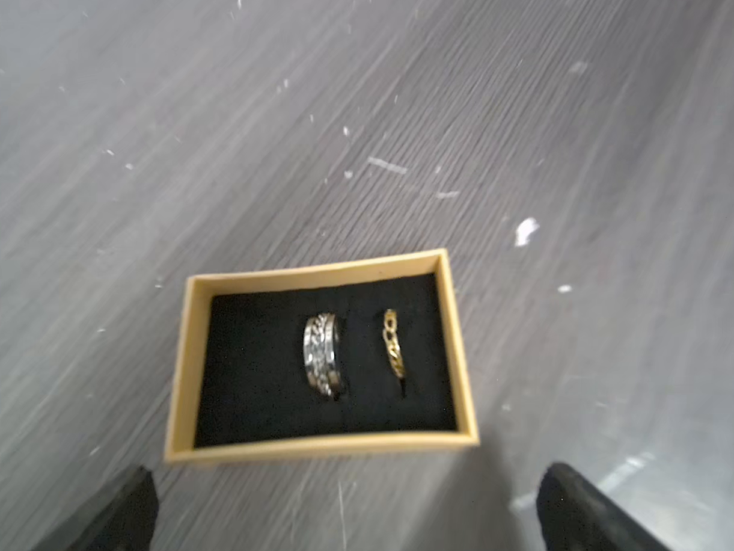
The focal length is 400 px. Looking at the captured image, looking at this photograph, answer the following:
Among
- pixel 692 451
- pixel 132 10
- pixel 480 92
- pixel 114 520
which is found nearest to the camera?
pixel 114 520

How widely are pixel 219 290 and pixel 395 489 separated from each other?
0.083m

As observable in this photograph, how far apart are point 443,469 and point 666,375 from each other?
7.1cm

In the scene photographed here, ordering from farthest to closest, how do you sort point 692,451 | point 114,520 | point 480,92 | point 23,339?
point 480,92
point 23,339
point 692,451
point 114,520

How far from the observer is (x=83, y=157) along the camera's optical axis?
17.4cm

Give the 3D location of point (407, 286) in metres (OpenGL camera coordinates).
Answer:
(0.014, -0.003, -0.140)

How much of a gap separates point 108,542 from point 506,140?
0.169 m

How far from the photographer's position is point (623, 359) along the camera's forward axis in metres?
0.129

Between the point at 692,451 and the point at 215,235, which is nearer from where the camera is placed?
the point at 692,451

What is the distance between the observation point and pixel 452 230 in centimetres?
14.9

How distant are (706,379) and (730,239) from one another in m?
0.049

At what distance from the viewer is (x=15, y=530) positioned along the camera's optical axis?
0.115 m

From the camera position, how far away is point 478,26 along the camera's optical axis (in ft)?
0.631

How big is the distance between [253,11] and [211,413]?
193mm

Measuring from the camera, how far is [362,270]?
0.137 metres

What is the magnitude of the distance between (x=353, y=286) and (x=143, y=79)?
15.3 centimetres

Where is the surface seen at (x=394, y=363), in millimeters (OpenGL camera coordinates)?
(8, -26, -130)

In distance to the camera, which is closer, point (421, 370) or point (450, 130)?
point (421, 370)

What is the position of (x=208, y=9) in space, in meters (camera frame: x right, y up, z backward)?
(-0.088, 0.137, -0.212)

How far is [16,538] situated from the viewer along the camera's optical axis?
115mm

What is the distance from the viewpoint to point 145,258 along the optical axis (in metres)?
0.151

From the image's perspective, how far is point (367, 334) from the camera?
13.4cm

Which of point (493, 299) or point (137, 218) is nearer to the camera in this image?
point (493, 299)
